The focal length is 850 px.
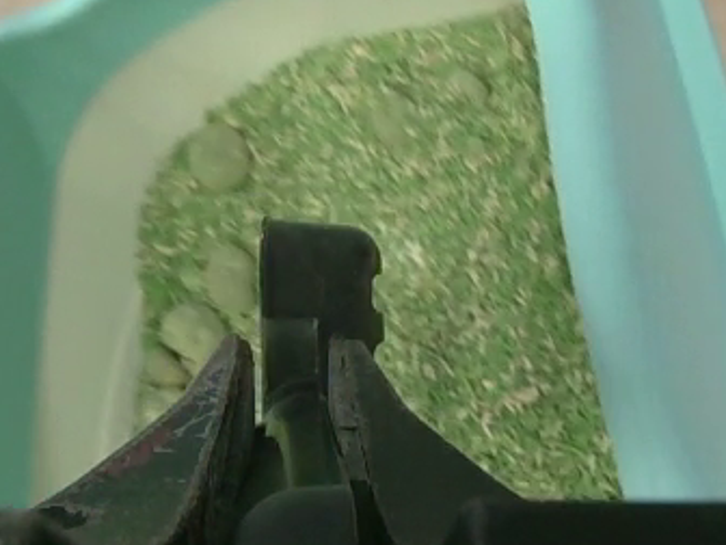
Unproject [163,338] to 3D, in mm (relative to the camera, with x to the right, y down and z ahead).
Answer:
(-108, 35, 456)

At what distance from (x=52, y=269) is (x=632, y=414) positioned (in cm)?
31.7

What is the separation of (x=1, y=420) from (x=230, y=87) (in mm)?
210

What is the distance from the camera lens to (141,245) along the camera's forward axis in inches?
18.77

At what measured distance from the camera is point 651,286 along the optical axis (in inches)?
8.29

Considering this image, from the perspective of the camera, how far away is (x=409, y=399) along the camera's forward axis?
38.2 centimetres

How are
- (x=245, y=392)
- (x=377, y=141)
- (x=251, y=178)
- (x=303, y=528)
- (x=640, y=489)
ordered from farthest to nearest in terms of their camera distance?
1. (x=251, y=178)
2. (x=377, y=141)
3. (x=640, y=489)
4. (x=245, y=392)
5. (x=303, y=528)

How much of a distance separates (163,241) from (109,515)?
0.411 metres

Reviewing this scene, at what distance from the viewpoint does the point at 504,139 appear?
39.6 cm

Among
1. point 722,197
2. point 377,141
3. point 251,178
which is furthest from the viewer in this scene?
point 251,178

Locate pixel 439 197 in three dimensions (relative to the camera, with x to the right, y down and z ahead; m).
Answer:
(0.036, -0.036, 0.408)

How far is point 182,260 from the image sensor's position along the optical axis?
46.7 centimetres

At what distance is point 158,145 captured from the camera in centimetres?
47.8

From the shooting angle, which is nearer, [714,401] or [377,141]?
[714,401]

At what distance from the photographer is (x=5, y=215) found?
387mm

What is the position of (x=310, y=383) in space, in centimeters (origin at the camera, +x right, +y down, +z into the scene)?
(-0.9, 1.9, 14.5)

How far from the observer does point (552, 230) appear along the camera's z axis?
371mm

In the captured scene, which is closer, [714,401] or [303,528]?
[303,528]

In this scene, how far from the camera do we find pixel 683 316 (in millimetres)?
218

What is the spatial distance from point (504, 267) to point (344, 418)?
27.1cm

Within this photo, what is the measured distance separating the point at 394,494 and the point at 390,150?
0.353 metres

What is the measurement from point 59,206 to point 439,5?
8.69 inches
